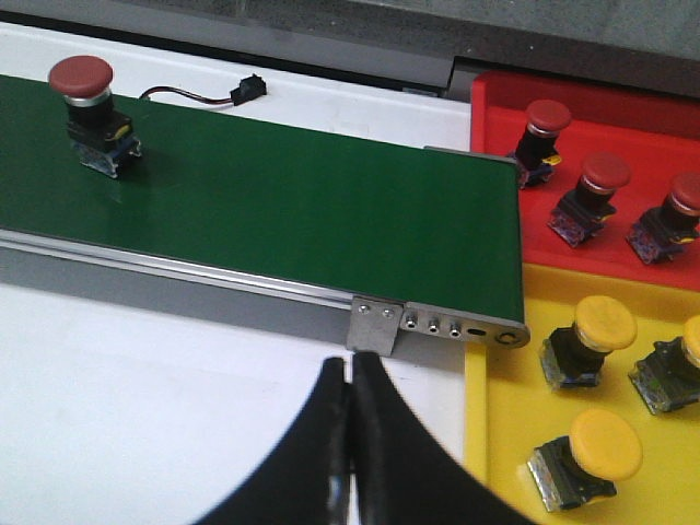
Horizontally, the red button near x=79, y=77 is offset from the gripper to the left.
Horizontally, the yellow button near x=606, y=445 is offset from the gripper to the right.
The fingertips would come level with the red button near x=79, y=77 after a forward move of 9.9 inches.
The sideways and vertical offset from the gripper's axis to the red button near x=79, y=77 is 6.7 inches left and 2.1 inches up.
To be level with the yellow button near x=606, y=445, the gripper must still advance 5.3 inches.
